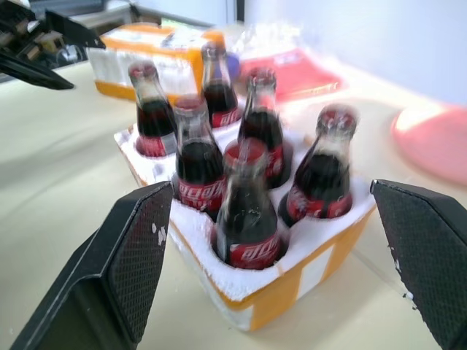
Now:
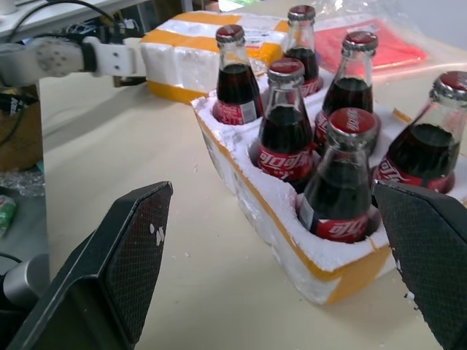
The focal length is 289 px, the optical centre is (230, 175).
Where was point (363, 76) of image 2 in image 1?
[269, 108]
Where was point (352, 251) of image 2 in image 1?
[260, 277]
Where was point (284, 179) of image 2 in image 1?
[203, 209]
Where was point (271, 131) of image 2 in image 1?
[184, 165]
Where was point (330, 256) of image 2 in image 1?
[239, 285]
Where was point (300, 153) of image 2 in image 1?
[216, 183]
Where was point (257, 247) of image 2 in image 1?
[185, 279]
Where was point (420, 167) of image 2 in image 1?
[320, 190]
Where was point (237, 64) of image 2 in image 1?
[153, 100]
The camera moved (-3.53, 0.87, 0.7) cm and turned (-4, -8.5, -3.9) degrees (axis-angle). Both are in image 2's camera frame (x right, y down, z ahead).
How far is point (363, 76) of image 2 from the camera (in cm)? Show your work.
In image 1: (269, 108)
Lens distortion: small
With the camera's turn undone = (269, 108) rotated by (4, 8.5, 3.9) degrees = (321, 88)
Shift in x = 321 − 363 = -42 px
Pixels from centre = 321 − 230 = 91 px
Depth = (focal length × move right − pixels from centre × move ahead) / shift = (289 × (-3.53) − 91 × 0.7) / (-42) = (-1020.17 − 63.7) / (-42) = -1083.87 / (-42) = 25.8 cm
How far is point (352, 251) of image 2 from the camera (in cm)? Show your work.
In image 1: (260, 277)
Lens distortion: small
With the camera's turn undone = (260, 277) rotated by (4, 8.5, 3.9) degrees = (297, 260)
Shift in x = 297 − 352 = -55 px
Pixels from centre = 297 − 230 = 67 px
Depth = (focal length × move right − pixels from centre × move ahead) / shift = (289 × (-3.53) − 67 × 0.7) / (-55) = (-1020.17 − 46.9) / (-55) = -1067.07 / (-55) = 19.4 cm
